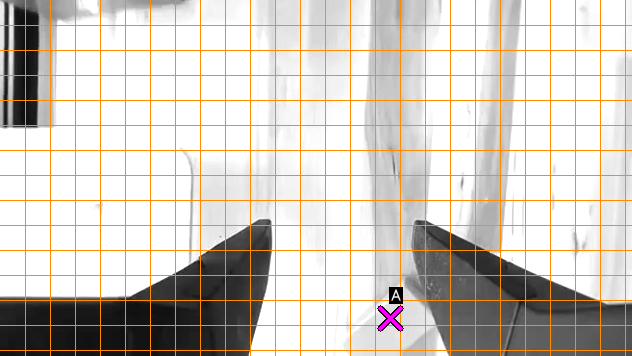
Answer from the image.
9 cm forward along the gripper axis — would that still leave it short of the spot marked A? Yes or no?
no

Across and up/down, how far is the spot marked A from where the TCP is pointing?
3.5 cm right and 9.3 cm down, roughly.

